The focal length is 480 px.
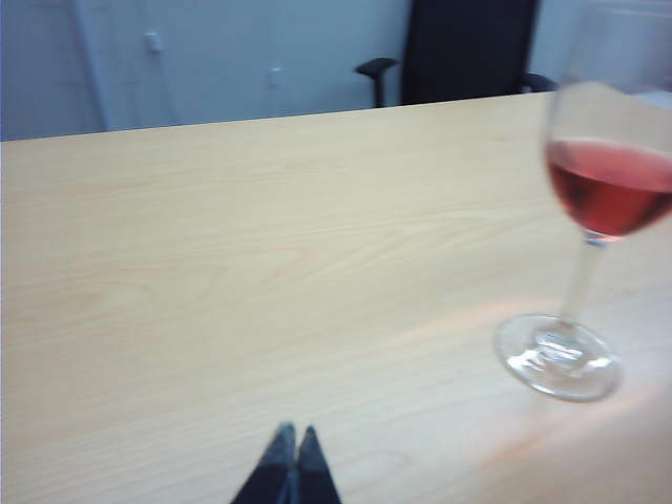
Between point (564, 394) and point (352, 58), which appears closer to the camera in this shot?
point (564, 394)

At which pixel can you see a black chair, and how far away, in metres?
(467, 47), 1.775 metres

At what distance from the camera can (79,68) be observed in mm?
1607

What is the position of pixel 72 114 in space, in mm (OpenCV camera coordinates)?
(-945, -481, 1666)

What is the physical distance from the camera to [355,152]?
0.61m

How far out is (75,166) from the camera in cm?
54.9

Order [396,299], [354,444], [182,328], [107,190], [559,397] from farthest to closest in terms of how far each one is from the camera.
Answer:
[107,190] → [396,299] → [182,328] → [559,397] → [354,444]

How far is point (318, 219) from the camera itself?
0.46m

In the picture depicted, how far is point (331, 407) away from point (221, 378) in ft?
0.23

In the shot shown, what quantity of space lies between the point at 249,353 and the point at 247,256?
115 millimetres

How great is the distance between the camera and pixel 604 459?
9.80 inches

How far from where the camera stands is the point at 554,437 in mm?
260

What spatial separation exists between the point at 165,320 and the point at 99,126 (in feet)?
5.45

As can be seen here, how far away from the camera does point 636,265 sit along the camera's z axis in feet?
1.33

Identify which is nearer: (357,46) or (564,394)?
(564,394)

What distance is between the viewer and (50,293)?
353mm

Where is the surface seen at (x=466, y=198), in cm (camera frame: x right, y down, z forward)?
(12.9, -5.8, 50.5)

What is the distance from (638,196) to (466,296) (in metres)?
0.16
